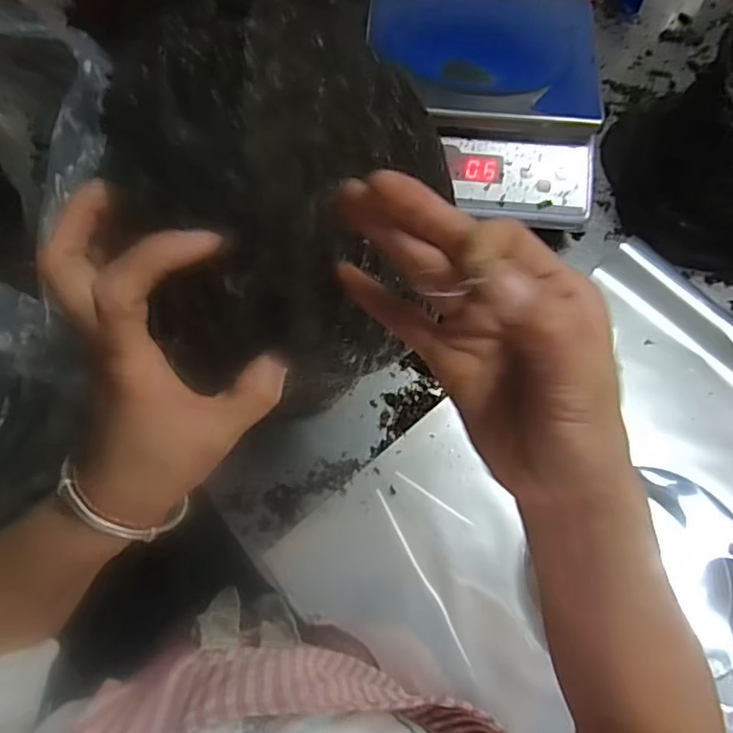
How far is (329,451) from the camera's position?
23.98 inches

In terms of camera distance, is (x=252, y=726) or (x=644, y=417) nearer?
(x=252, y=726)

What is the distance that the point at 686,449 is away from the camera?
63.2 centimetres

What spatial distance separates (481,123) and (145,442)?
0.563m

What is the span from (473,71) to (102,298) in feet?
1.912

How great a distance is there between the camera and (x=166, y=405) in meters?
0.247

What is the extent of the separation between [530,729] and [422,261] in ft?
1.523

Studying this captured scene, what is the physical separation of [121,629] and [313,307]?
38.0cm

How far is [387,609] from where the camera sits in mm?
564

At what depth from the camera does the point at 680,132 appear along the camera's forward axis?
650 millimetres

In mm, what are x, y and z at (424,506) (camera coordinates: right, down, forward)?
(58, 140, 585)

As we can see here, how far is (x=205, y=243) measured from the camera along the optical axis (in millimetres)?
222

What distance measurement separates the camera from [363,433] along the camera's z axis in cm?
61.6

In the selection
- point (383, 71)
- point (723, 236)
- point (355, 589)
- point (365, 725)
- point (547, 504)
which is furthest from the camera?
point (723, 236)

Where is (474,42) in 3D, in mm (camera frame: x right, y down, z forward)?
(126, -380, 658)

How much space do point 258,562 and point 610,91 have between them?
762mm

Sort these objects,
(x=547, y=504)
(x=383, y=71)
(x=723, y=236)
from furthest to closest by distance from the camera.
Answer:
(x=723, y=236) > (x=383, y=71) > (x=547, y=504)

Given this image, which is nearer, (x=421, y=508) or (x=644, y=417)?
(x=421, y=508)

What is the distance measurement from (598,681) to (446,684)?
0.255 m

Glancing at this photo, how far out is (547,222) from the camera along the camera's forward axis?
2.177ft

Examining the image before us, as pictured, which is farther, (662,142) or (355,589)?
(662,142)

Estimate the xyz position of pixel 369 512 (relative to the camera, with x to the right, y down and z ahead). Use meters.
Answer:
(0.004, 0.146, 0.585)

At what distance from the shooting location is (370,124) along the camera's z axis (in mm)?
309
